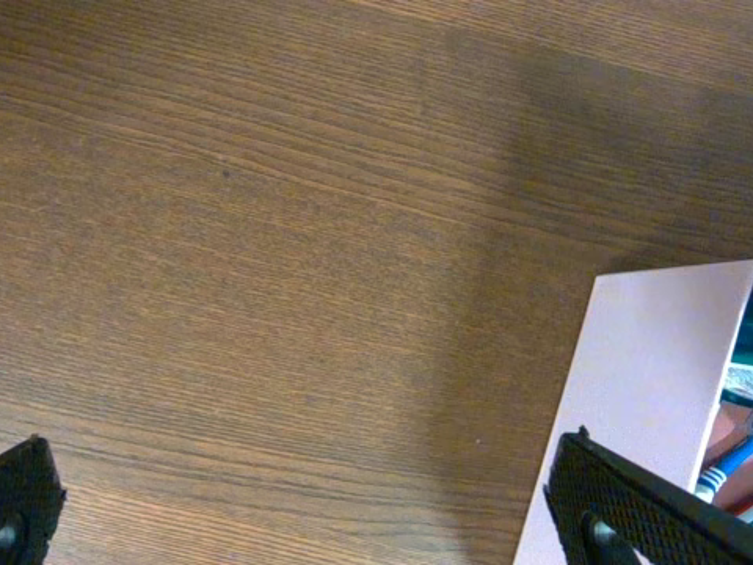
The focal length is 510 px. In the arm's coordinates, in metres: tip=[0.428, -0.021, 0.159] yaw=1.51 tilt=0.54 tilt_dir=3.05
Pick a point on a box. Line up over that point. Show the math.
Box: pixel (664, 313)
Where the gripper would land: (299, 375)
Error right in the picture ≈ 0.150 m
Error up in the picture ≈ 0.033 m
Picture right, in the arm's axes = (cos(yaw), sin(yaw)) = (cos(1.51), sin(1.51)) = (0.061, 0.998)
Picture up, in the arm's axes = (-sin(yaw), cos(yaw)) = (-0.998, 0.061)
Move = error right · picture right + error up · picture up = 0.150 · (0.061, 0.998) + 0.033 · (-0.998, 0.061) = (-0.024, 0.152) m
New position = tip + move = (0.428, -0.021) + (-0.024, 0.152) = (0.404, 0.131) m
Length of the move = √((-0.024)² + 0.152²) = 0.154 m
Already lined up (within 0.02 m)? 0.154 ≥ 0.02, so no
